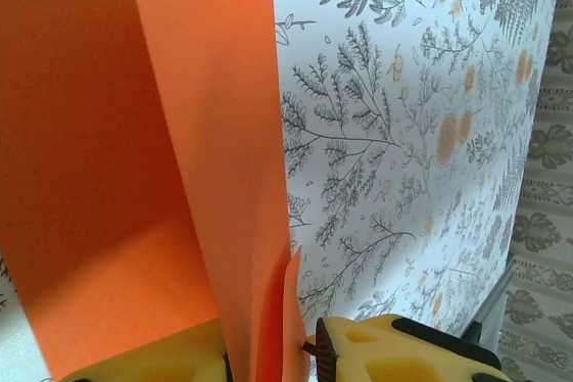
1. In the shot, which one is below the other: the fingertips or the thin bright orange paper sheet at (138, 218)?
The fingertips appear below the thin bright orange paper sheet at (138, 218) in the shot.
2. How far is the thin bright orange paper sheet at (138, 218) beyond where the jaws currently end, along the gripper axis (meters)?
The thin bright orange paper sheet at (138, 218) is 0.028m ahead.
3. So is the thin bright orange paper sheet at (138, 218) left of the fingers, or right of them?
I'd say left.
